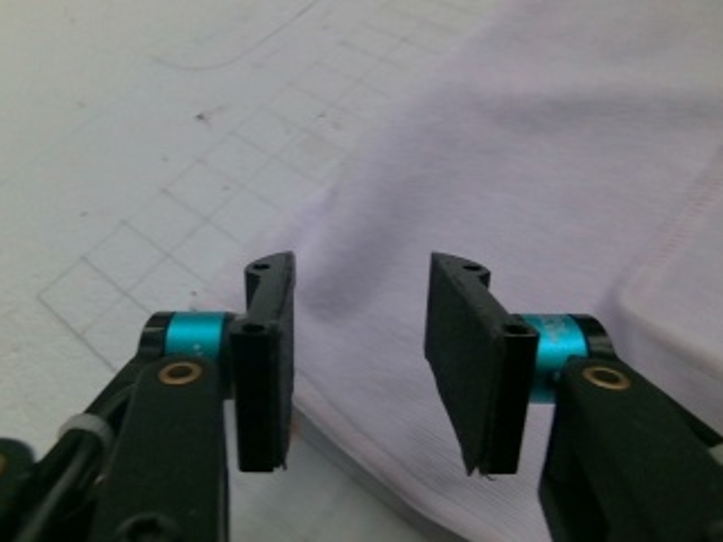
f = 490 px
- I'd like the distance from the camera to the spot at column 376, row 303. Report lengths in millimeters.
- roughly 164 mm
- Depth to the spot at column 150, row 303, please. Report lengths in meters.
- roughly 0.159 m
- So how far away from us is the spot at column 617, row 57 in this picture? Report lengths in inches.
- roughly 9.5 in
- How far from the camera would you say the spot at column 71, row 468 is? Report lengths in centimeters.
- roughly 5.5 cm
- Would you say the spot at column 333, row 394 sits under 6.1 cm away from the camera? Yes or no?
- no
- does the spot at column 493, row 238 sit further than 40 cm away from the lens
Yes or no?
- no
